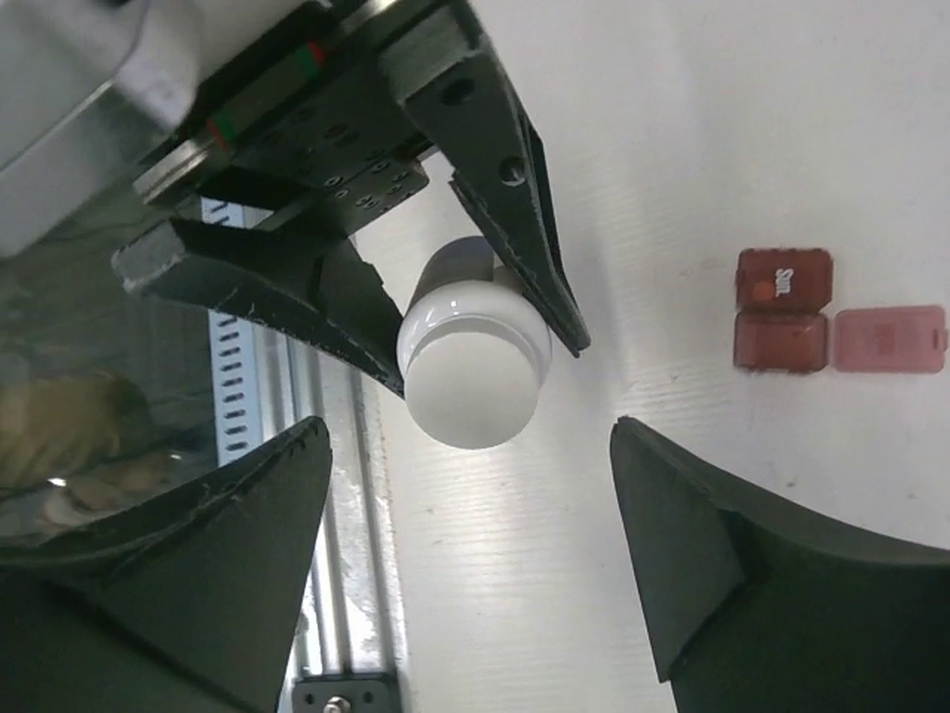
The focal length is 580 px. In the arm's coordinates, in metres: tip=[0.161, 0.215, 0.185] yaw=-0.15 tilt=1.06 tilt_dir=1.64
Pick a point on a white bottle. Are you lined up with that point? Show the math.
White bottle: pixel (472, 349)
Spot straight below the gripper: (498, 430)
Gap right in the image: about -0.003 m
Gap up in the image: about 0.022 m
Image right, in the arm's axes = (cos(yaw), sin(yaw)) = (cos(-0.15), sin(-0.15)) = (0.989, -0.149)
Image up, in the arm's axes = (-sin(yaw), cos(yaw)) = (0.149, 0.989)
Move = gap right * image right + gap up * image up = -0.003 * (0.989, -0.149) + 0.022 * (0.149, 0.989) = (0.000, 0.022) m
New position = tip + move = (0.161, 0.215) + (0.000, 0.022) = (0.161, 0.237) m
Length of the move = sqrt(0.000^2 + 0.022^2) = 0.022 m
Lined up (within 0.02 m)? 0.022 >= 0.02, so no
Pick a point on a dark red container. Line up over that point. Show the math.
Dark red container: pixel (774, 342)
Spot straight below the gripper: (498, 430)
Gap right in the image: about 0.089 m
Gap up in the image: about 0.043 m
Image right, in the arm's axes = (cos(yaw), sin(yaw)) = (cos(-0.15), sin(-0.15)) = (0.989, -0.149)
Image up, in the arm's axes = (-sin(yaw), cos(yaw)) = (0.149, 0.989)
Move = gap right * image right + gap up * image up = 0.089 * (0.989, -0.149) + 0.043 * (0.149, 0.989) = (0.094, 0.029) m
New position = tip + move = (0.161, 0.215) + (0.094, 0.029) = (0.255, 0.244) m
Length of the move = sqrt(0.094^2 + 0.029^2) = 0.098 m
Already lined up (within 0.02 m)? 0.098 >= 0.02, so no
